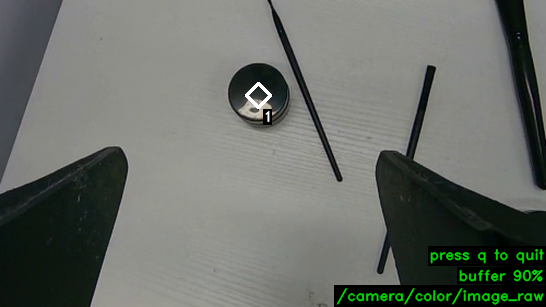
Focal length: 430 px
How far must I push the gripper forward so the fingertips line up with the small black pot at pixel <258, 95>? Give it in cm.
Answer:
12.7
